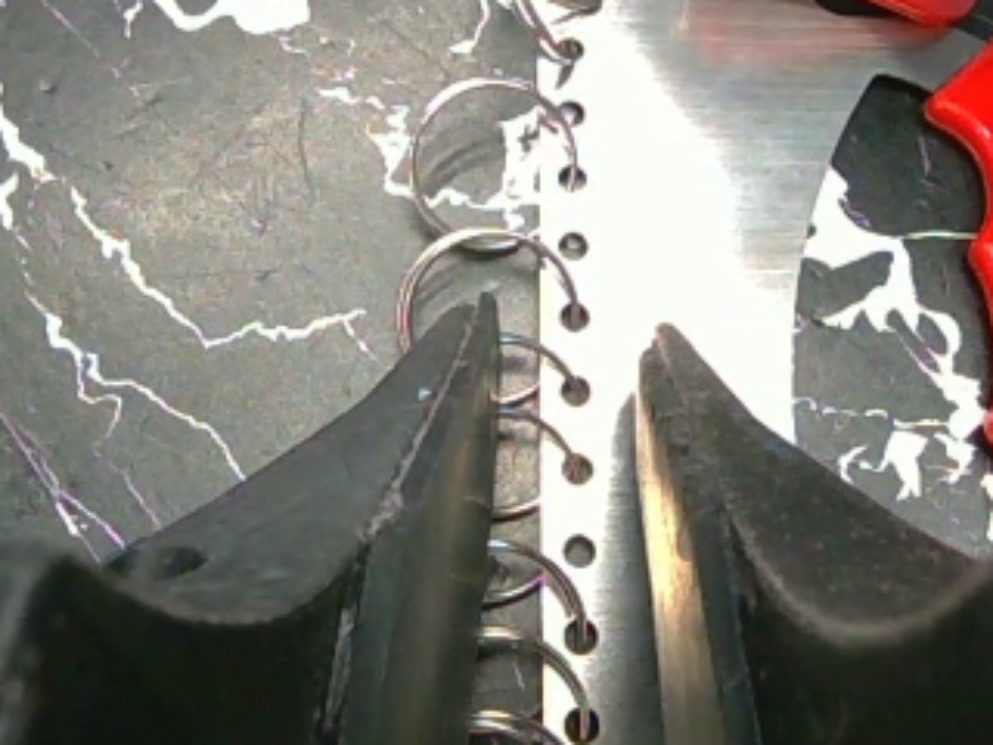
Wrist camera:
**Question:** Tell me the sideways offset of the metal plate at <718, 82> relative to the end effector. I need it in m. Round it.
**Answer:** 0.02 m right

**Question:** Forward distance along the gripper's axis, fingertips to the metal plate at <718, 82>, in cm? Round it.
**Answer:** About 5 cm

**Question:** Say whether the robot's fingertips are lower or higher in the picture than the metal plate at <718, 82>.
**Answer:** Lower

